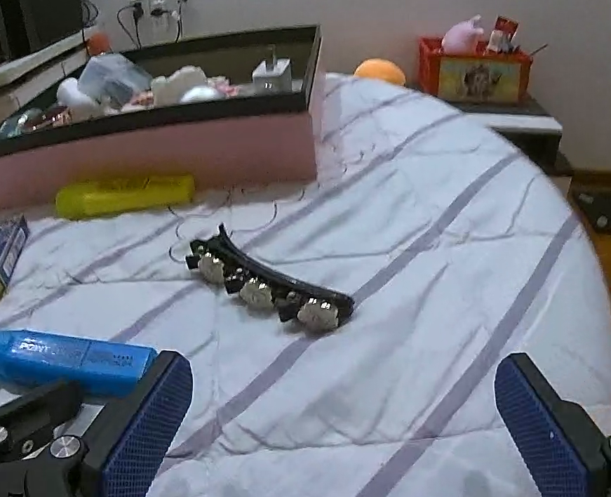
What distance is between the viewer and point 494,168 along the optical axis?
0.255 meters

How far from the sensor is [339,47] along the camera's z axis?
1289mm

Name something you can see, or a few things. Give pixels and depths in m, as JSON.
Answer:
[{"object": "hair clip", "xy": [273, 286], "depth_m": 0.181}]

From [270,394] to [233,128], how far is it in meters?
0.162

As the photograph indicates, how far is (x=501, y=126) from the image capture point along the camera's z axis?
1027mm

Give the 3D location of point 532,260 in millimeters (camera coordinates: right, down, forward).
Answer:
(107, 6, 185)

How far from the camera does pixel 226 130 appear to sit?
0.249m

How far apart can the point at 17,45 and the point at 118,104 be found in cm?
107.3

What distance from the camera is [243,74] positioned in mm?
434

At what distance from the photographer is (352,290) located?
18.4cm

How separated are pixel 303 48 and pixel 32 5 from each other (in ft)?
3.616

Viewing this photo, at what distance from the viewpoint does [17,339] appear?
0.160m

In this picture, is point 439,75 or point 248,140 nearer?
point 248,140

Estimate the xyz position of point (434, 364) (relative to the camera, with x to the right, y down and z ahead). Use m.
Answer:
(0.046, 0.042, 0.149)

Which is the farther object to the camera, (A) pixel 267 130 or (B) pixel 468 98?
(B) pixel 468 98

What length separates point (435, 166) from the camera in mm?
263

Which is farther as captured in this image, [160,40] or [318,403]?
[160,40]

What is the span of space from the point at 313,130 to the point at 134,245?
0.407 feet
